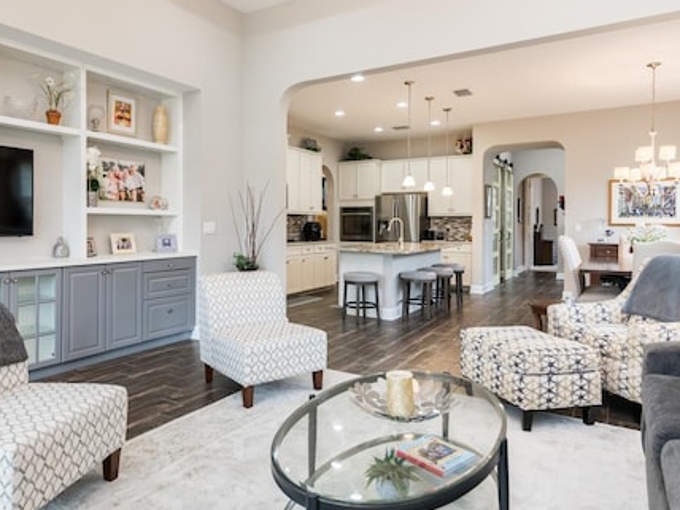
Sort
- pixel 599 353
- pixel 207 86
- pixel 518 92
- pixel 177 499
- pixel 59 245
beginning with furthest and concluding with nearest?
pixel 518 92 > pixel 207 86 > pixel 59 245 > pixel 599 353 > pixel 177 499

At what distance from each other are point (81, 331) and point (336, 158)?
282 inches

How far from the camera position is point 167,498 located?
6.75 feet

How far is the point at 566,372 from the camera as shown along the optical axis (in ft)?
9.42

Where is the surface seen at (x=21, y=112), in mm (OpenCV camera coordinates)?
(-2548, -1143, 3707)

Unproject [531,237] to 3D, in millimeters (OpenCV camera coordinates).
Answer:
(5327, -501, 13984)

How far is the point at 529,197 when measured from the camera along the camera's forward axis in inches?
557

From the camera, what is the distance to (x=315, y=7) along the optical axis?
4.69 meters

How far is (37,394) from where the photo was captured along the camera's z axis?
204cm

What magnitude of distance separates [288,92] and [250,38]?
81 centimetres

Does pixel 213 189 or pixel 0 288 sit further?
pixel 213 189

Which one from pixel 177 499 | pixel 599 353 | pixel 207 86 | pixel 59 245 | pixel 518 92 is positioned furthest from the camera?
pixel 518 92

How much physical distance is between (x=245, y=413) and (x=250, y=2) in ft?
13.3

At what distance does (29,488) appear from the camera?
1.62 meters

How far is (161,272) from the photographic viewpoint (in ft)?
15.0

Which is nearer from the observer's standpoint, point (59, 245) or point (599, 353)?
point (599, 353)

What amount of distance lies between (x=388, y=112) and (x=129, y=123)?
4327 mm

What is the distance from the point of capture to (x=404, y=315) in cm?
639

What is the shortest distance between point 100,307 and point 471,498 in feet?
10.7

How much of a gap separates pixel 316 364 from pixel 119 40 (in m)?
3.18

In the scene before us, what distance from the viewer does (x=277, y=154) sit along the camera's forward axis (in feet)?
17.0

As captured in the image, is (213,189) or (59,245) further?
(213,189)

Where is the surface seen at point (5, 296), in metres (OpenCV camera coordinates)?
(-2.42, 0.30, 3.36)
